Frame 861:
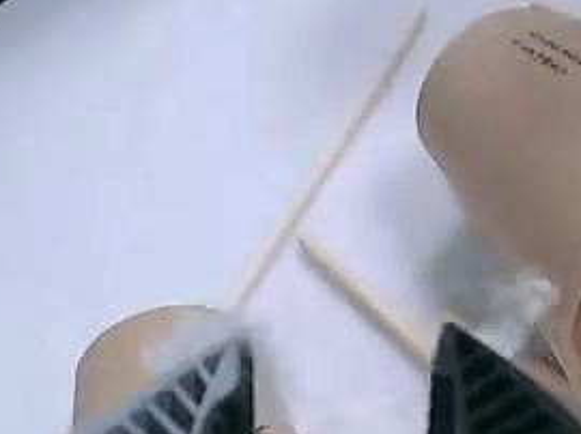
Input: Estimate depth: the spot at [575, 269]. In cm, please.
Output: 19.0
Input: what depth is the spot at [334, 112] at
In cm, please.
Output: 33.4
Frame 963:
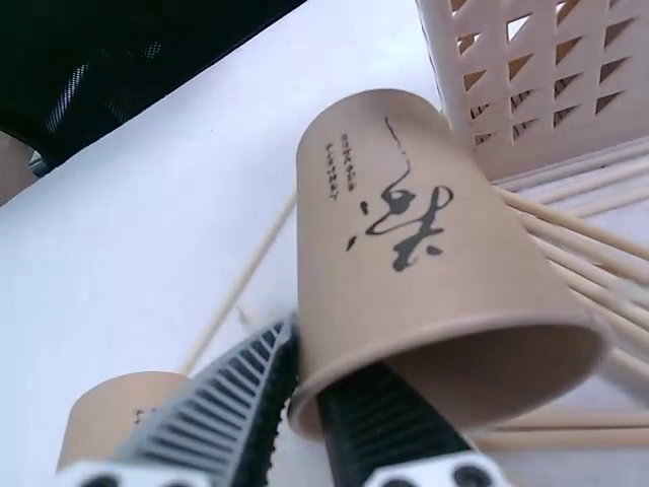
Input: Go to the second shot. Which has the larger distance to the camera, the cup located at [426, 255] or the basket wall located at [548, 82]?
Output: basket wall
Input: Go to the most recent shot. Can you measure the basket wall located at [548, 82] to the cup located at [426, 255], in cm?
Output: 11.6
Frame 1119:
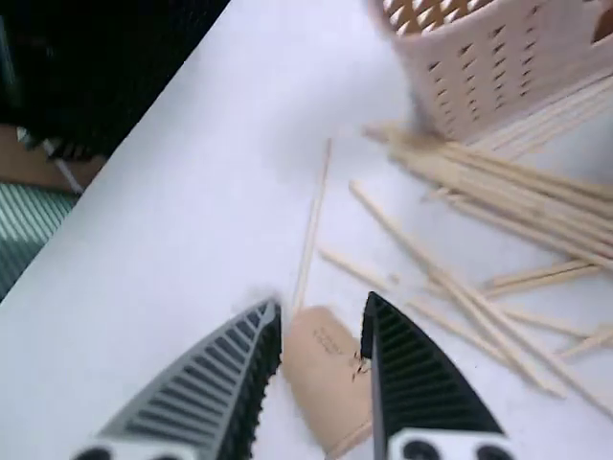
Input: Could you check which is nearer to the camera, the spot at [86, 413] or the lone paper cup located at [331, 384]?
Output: lone paper cup located at [331, 384]
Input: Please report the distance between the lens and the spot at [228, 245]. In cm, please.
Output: 38.1
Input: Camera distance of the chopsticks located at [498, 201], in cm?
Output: 29.5
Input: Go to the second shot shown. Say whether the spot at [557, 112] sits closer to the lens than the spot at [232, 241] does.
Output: yes
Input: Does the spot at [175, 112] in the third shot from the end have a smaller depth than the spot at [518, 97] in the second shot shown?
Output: no
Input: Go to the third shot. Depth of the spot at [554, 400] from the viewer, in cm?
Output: 26.8
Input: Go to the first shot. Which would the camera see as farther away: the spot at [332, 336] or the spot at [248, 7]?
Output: spot at [248, 7]
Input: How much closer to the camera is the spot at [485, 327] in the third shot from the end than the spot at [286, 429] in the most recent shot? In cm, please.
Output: 7.3
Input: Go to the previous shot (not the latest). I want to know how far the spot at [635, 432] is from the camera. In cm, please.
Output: 14.0
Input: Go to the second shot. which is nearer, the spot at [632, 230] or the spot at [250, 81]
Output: spot at [632, 230]
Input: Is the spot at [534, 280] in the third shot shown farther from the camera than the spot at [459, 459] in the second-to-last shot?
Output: yes
